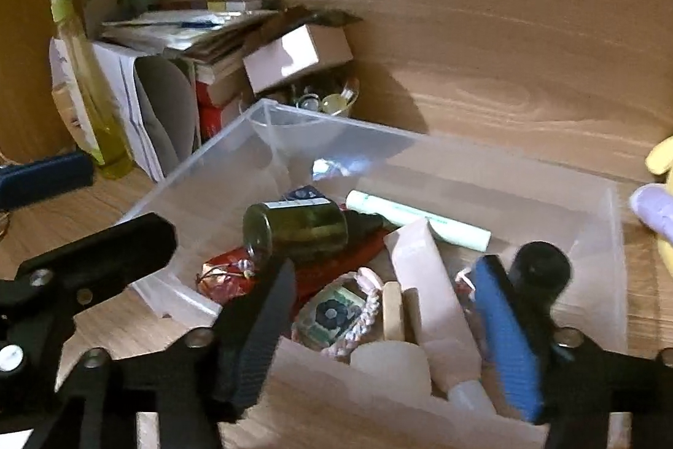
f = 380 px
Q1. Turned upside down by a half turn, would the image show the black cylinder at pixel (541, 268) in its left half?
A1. Yes

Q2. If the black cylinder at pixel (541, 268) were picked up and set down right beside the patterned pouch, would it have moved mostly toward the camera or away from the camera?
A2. Away from the camera

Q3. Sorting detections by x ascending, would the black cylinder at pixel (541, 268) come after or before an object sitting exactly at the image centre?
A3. After

